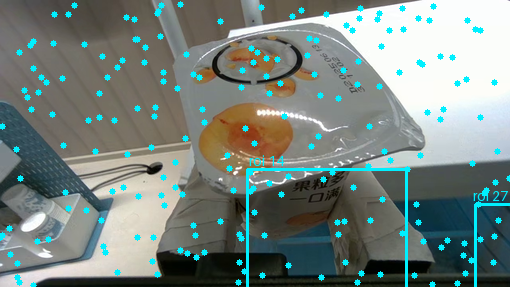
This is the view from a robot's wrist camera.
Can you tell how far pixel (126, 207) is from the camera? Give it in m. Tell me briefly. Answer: 0.793 m or so.
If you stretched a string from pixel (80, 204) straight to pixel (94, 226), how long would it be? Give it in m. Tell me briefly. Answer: Roughly 0.083 m in a straight line.
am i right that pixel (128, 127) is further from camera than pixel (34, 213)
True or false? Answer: true
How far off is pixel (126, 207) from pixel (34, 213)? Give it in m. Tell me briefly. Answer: Roughly 0.216 m.
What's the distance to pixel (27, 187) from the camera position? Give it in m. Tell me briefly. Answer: Close to 0.655 m.
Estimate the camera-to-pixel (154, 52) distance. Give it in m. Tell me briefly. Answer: Around 0.719 m.
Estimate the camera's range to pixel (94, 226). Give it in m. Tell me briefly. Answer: Estimated at 0.742 m.
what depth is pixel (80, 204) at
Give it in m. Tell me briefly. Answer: Depth: 0.707 m.
